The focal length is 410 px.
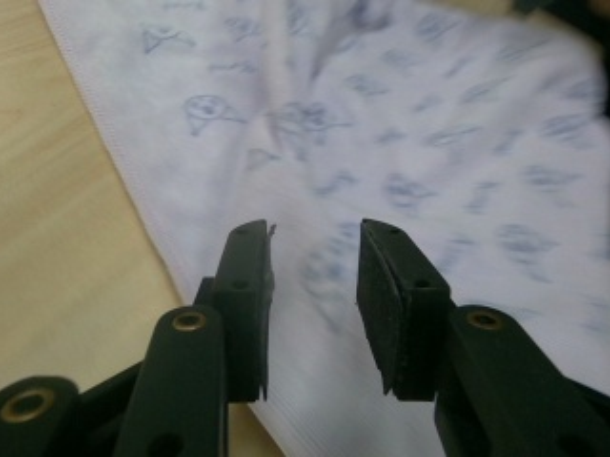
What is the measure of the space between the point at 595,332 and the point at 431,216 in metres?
0.084

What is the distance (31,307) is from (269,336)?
7.7 cm

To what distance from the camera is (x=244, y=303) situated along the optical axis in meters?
0.076

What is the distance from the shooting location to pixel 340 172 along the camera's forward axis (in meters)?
0.200

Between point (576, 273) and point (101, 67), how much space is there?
9.72 inches

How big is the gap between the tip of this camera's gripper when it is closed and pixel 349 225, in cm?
7.2

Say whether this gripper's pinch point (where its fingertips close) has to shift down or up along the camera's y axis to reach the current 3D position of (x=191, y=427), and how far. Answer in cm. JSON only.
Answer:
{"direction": "down", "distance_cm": 1.8}

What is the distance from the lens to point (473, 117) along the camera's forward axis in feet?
0.818

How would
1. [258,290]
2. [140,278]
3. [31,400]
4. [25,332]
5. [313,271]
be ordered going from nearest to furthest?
[31,400] → [258,290] → [25,332] → [140,278] → [313,271]

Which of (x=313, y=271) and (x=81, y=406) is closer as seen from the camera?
(x=81, y=406)

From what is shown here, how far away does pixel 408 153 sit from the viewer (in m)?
0.222

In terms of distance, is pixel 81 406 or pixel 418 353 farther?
pixel 418 353

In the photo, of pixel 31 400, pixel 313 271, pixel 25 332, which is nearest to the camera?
pixel 31 400

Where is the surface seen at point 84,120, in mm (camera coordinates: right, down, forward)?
(-95, -47, 170)

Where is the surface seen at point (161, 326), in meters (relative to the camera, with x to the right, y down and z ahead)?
(-0.024, 0.017, 0.068)

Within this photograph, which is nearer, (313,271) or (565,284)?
(313,271)

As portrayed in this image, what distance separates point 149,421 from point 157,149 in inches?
5.71

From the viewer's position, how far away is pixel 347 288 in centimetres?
16.4

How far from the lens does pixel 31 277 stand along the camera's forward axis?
0.424ft

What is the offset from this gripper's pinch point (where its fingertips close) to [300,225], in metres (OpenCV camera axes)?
(-0.004, -0.008, 0.060)

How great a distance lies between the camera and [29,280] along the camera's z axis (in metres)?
0.128

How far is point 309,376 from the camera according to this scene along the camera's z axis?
12.7cm

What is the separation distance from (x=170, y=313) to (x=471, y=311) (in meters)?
0.054

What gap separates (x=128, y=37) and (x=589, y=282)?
257mm

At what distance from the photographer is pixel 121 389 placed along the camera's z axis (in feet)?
0.212

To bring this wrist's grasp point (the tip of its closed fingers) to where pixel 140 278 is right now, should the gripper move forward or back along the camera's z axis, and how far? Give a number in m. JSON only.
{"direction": "forward", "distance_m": 0.028}

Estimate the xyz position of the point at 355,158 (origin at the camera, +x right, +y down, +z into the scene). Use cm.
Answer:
(2.5, -3.5, 20.9)
